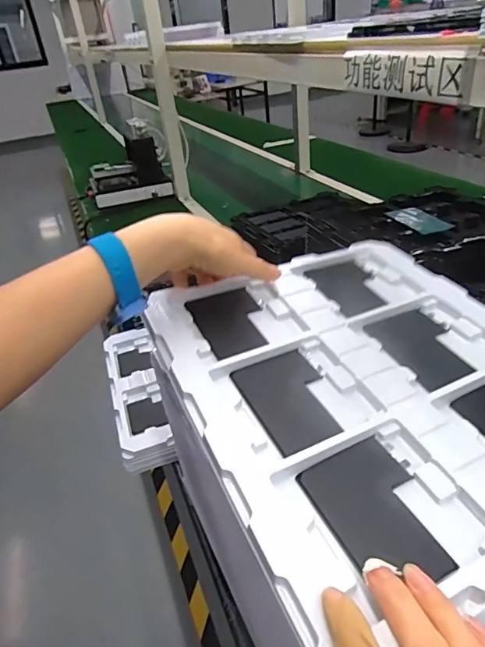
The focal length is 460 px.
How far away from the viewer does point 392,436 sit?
1.021ft

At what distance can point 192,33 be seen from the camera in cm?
154.8

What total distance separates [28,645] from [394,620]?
2.955ft

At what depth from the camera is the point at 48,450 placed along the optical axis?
33.57 inches

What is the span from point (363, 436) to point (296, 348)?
0.319 feet

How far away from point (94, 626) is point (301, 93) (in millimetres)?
1556

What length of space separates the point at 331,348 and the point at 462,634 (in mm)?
206

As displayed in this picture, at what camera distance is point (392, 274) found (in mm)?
465

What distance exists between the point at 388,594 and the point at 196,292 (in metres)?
0.292

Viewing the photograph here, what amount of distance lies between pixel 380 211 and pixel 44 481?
78.1 centimetres

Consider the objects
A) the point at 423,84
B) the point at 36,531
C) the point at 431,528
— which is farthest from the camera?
the point at 36,531

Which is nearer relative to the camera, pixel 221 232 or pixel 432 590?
pixel 432 590

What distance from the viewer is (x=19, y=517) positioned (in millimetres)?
851

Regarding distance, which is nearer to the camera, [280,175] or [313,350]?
[313,350]

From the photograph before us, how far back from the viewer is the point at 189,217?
356mm

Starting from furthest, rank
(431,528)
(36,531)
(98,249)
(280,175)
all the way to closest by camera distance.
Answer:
(280,175), (36,531), (98,249), (431,528)

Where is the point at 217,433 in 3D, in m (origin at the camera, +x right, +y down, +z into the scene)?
(-0.017, 0.075, 0.313)

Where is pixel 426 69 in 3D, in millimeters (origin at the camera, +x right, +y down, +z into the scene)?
(181, -250, 450)

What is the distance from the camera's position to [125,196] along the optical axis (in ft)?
4.915

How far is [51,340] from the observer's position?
29.6 cm

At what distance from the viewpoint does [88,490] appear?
925 millimetres

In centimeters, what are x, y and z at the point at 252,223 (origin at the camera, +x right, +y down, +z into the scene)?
(2.1, -21.3, 97.1)

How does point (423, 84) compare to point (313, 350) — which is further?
point (423, 84)
